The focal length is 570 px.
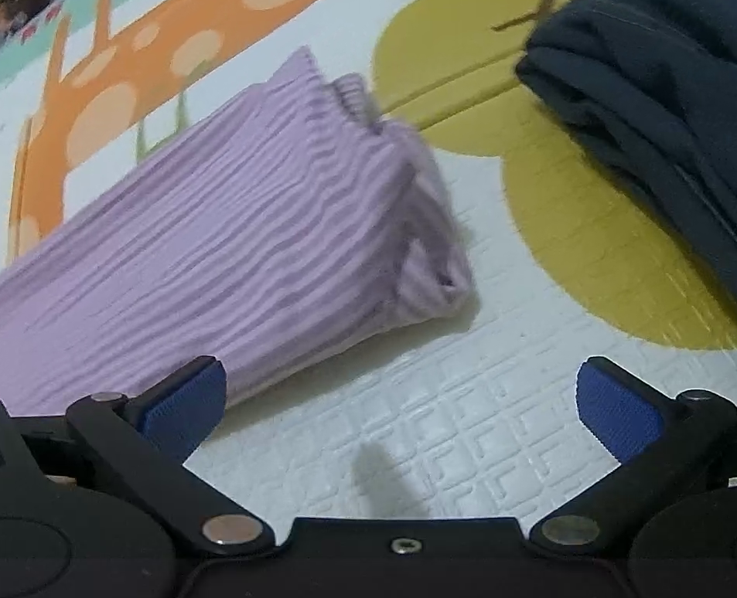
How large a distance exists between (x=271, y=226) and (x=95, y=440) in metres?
0.16

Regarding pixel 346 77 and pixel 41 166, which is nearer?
pixel 346 77

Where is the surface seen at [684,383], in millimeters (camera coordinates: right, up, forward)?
(117, -35, 192)

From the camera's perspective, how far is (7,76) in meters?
0.60

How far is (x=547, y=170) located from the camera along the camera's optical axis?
0.818 ft

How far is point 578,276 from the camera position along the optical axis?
224 mm

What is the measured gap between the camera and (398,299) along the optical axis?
0.696 ft

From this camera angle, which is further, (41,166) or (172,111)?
(41,166)

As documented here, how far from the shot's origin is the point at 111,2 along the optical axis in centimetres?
55.7

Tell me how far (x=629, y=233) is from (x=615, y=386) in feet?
0.45

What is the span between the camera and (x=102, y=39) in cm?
51.1

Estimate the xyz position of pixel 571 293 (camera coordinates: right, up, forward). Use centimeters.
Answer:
(8.1, 0.1, 22.2)

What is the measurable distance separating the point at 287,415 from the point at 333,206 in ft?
0.30

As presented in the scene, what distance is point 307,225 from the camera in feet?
0.72

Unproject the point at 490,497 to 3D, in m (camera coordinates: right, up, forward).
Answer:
(0.043, -0.074, 0.200)

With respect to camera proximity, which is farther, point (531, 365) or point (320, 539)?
point (531, 365)

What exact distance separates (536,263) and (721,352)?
0.09m

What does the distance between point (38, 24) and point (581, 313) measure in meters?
0.79

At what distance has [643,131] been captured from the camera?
0.19m

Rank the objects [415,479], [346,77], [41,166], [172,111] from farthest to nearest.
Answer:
1. [41,166]
2. [172,111]
3. [346,77]
4. [415,479]

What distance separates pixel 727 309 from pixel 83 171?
0.41 metres

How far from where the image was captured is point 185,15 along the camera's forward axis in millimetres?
434

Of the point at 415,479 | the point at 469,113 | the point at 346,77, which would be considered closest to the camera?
the point at 415,479
